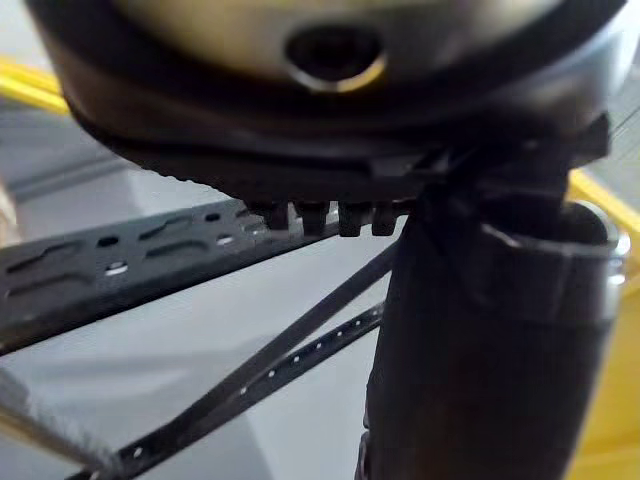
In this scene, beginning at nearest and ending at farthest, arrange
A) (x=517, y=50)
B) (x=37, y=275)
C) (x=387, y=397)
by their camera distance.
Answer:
(x=517, y=50), (x=387, y=397), (x=37, y=275)

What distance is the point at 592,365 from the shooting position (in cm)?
4.6

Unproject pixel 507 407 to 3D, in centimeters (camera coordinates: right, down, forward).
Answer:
(3.0, 2.6, 5.1)

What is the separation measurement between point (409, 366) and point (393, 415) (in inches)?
0.55

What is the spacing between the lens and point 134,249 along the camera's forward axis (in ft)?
0.55

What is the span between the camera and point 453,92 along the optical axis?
0.139 ft

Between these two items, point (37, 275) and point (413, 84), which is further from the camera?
point (37, 275)

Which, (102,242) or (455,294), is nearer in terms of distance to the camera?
(455,294)

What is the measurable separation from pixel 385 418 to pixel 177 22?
81 millimetres

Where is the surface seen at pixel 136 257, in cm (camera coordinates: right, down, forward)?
(-10.9, 0.1, 16.5)

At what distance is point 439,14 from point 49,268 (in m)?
0.20

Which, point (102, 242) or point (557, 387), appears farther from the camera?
point (102, 242)

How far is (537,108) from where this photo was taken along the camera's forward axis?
1.72 inches

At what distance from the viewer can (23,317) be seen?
0.446 ft

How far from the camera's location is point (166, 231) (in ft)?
0.59

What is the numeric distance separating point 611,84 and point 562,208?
19mm

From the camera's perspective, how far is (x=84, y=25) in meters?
0.04

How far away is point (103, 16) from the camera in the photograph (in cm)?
3.8

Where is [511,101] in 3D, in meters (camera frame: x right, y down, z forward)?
(0.025, -0.022, 0.043)

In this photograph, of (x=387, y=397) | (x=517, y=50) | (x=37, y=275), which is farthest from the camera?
(x=37, y=275)

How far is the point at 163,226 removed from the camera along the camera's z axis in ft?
0.60

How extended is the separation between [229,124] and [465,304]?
4.8 centimetres

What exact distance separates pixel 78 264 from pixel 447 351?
18.4cm
